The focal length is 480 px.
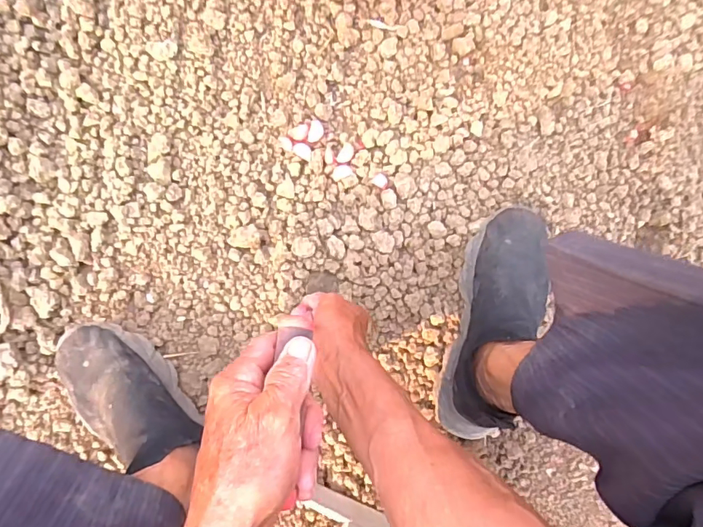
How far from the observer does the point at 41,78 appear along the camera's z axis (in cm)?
58.5

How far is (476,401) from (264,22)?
21.30 inches

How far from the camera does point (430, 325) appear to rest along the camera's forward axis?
61.0 cm

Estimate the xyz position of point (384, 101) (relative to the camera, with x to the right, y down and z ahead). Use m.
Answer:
(0.044, -0.214, 0.632)

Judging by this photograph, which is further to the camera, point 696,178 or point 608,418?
point 696,178

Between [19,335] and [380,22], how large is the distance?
0.591 meters

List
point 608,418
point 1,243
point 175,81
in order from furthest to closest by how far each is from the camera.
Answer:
point 175,81 → point 1,243 → point 608,418

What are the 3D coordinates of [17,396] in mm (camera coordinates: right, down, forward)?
(-386, 154, 552)

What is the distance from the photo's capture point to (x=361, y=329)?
0.454m

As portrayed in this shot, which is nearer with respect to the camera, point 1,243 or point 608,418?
point 608,418

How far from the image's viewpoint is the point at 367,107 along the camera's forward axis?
0.633m

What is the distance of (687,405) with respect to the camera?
0.269 meters

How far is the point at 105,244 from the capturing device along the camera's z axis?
0.580 meters

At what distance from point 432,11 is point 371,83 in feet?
0.416

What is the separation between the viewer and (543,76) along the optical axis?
65.2 centimetres

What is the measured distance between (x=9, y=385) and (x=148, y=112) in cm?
36.2

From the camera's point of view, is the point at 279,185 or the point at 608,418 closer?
the point at 608,418

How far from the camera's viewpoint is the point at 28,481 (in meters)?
0.356

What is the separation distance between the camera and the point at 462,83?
638 millimetres

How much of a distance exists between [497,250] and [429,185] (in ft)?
0.411

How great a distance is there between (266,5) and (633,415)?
620mm

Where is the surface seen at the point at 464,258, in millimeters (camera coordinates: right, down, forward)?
(143, -6, 604)

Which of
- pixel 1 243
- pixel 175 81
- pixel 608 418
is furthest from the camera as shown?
pixel 175 81
